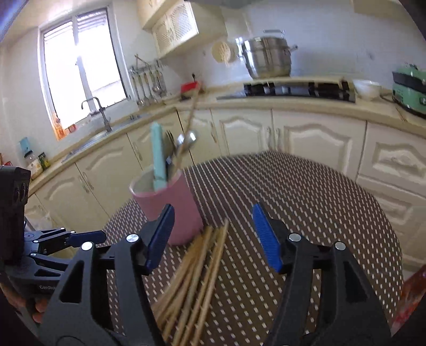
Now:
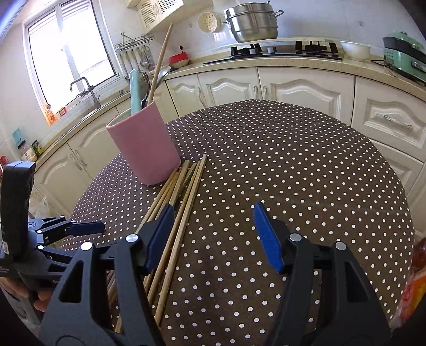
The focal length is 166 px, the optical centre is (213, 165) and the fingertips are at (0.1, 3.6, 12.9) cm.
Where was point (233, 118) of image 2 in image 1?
[251, 176]
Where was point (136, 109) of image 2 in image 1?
[161, 174]
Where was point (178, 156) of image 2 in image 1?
[200, 216]
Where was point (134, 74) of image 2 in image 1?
[157, 130]
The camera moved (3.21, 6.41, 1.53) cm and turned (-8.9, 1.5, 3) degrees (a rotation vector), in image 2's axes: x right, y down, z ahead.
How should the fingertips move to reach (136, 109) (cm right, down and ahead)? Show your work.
Same point in image 1: (161, 174)
Lens distortion: too large to triangulate
Depth by eye ≈ 22.9 cm
Right of the camera ≈ -12.2 cm
Down from the camera ≈ -8.7 cm
From the fingertips = (right, down, depth) - fingertips = (-12.2, -8.7, 22.9) - (0.1, 3.6, 12.9) = (-12.3, -12.3, 10.0) cm
Between the fingers? no
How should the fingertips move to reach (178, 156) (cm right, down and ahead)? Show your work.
Same point in image 1: (200, 216)
Lens distortion: too large to triangulate
Depth by eye ≈ 26.4 cm
Right of the camera ≈ -5.7 cm
Down from the camera ≈ -1.5 cm
From the fingertips = (right, down, depth) - fingertips = (-5.7, -1.5, 26.4) - (0.1, 3.6, 12.9) = (-5.8, -5.1, 13.5) cm
Between the fingers? no
